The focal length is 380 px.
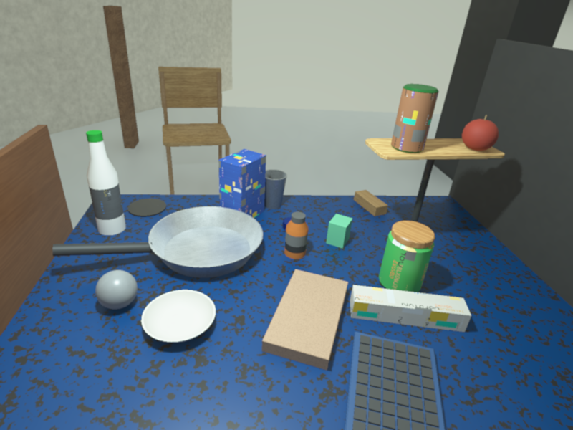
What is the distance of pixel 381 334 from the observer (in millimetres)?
654

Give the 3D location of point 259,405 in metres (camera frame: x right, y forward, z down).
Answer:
(-0.037, 0.524, 0.265)

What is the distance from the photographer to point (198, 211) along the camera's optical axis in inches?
35.69

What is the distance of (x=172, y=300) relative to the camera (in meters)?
0.672

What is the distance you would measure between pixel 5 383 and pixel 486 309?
807mm

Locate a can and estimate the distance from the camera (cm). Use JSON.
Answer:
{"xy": [414, 117], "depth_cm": 71.1}

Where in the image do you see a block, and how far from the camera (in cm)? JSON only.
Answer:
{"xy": [339, 231], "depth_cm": 86.1}

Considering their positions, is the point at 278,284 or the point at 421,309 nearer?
the point at 421,309

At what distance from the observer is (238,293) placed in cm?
72.0

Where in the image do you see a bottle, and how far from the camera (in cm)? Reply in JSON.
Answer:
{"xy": [296, 236], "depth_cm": 80.0}

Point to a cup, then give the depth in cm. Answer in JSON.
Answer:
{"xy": [274, 188], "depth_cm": 98.0}

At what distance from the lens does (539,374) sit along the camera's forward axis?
60.2cm

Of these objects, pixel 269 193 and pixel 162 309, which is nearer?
pixel 162 309

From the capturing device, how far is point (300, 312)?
0.653 m

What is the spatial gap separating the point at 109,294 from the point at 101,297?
0.69 inches

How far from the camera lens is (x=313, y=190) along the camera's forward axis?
2.979 m

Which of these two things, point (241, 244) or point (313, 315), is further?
point (241, 244)

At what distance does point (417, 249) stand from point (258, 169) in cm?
42.0

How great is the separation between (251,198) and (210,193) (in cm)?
196.6

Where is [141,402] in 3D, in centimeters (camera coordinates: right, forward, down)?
(-19.9, 51.7, 25.7)

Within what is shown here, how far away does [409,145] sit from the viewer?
736 mm
